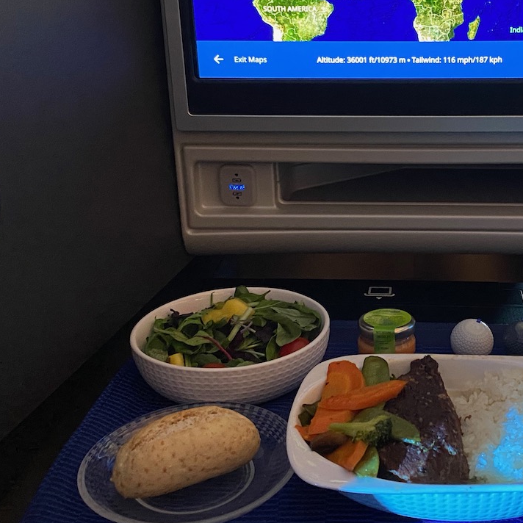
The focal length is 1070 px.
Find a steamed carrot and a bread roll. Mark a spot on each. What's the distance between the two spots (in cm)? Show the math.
Steamed carrot: at (362, 397), depth ~ 65.6 cm
Bread roll: at (184, 450), depth ~ 62.4 cm
Offset in the image plane ~ 10.5 cm
Depth offset = 65.6 - 62.4 = 3.2 cm
Straight-line distance = sqrt(offset in the image plane**2 + depth offset**2) = sqrt(10.5**2 + 3.2**2) = 11.0 cm
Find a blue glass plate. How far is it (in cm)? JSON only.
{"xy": [193, 496], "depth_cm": 63.8}
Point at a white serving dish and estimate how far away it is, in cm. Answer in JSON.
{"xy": [461, 496], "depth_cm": 59.0}
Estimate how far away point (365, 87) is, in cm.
84.3
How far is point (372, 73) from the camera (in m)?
0.844
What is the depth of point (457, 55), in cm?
83.9
